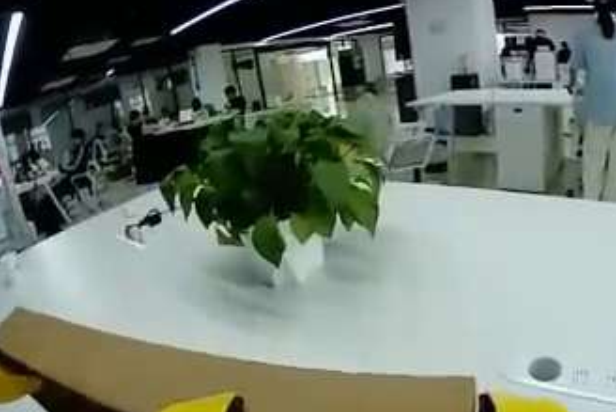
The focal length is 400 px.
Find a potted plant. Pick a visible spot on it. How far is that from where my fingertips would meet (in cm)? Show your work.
Where the fingertips would meet: at (391, 386), depth ≈ 12.8 cm
Potted plant: at (275, 185), depth ≈ 56.7 cm
Forward = object depth - fingertip depth = 56.7 - 12.8 = 43.9 cm
Right of the fingertips ≈ -13.3 cm
Down from the fingertips ≈ -11.3 cm
Distance = √(forward² + right² + down²) = √(43.9² + (-13.3)² + (-11.3)²) = 47.2 cm
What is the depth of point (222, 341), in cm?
54.9
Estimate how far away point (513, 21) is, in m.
5.275
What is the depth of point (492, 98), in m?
2.911
